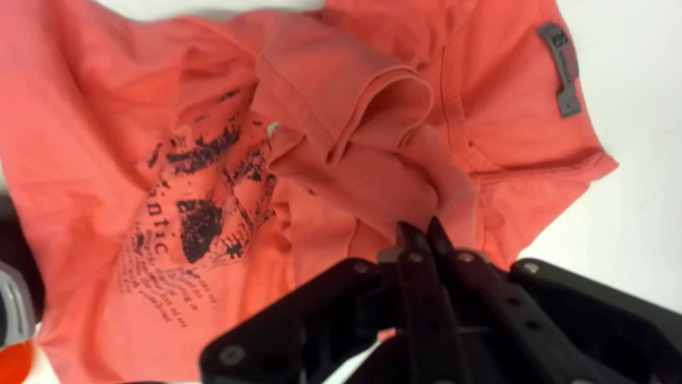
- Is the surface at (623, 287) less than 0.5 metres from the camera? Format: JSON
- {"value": true}
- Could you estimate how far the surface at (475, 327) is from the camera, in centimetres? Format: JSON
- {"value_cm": 10.1}
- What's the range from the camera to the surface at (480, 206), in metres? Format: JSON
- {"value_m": 0.288}
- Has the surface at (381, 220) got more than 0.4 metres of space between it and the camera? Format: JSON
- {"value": false}
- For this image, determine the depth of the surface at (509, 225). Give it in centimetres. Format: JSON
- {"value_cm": 29.4}
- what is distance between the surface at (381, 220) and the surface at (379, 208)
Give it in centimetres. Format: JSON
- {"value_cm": 0.5}
